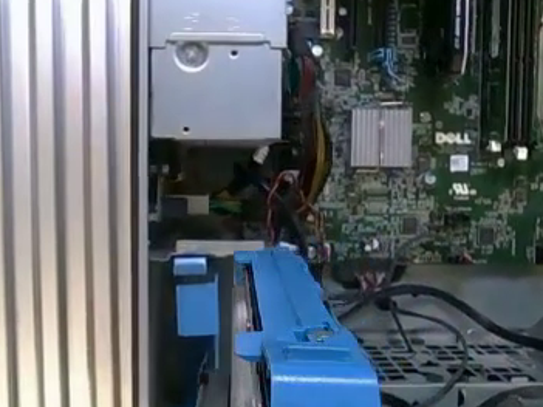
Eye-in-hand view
[request] Would you say the spot at (472, 341) sits under 100 centimetres away from the camera? Answer yes or no.
[reply] yes
[request] So how far away from us is the spot at (327, 48) in this picture in cm?
[reply] approximately 45.6 centimetres
[request] nearer the camera? the spot at (8, 280) or the spot at (454, 379)
[reply] the spot at (454, 379)
[request] What is the Euclidean distance between the spot at (489, 302) and the spot at (327, 48) in cm?
[reply] approximately 23.3 centimetres
[request] What's the depth to the spot at (358, 70) in cm?
[reply] approximately 45.9 centimetres
[request] does the spot at (418, 283) exceed 27 centimetres in distance from the camera
Answer yes or no.
[reply] yes
